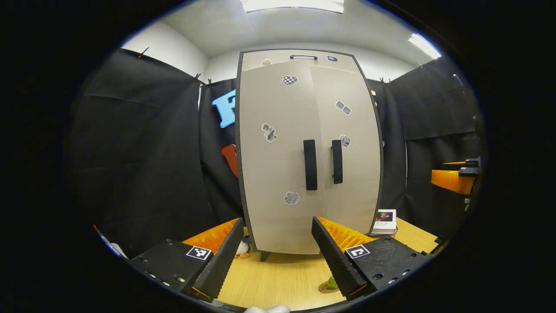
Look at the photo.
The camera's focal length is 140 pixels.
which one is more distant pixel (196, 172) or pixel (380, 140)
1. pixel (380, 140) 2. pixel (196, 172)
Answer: 2
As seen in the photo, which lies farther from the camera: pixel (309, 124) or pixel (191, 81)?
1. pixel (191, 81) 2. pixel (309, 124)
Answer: 1
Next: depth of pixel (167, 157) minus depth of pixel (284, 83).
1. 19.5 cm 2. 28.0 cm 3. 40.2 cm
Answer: 2
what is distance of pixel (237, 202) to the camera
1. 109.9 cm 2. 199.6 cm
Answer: 1
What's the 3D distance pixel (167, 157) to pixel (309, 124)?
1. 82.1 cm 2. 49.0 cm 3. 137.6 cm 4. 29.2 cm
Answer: 1
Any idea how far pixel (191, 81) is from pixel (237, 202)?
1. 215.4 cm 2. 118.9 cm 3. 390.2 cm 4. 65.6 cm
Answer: 2
